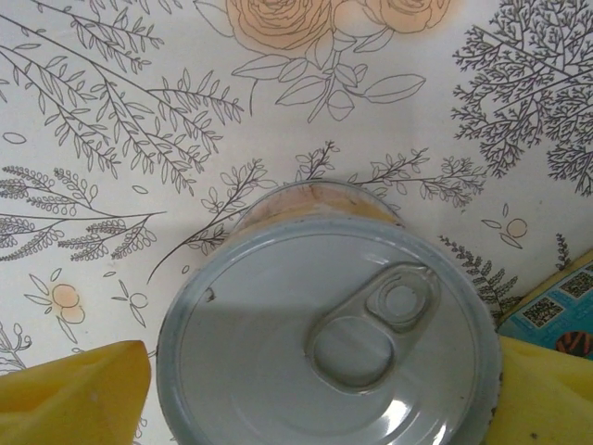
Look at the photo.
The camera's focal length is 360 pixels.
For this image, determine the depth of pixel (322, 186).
12.9 cm
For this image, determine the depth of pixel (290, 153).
12.7 cm
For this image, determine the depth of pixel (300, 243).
7.0 cm
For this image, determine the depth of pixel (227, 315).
7.4 cm
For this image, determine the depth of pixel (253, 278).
7.2 cm
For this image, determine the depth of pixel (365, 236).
7.0 cm
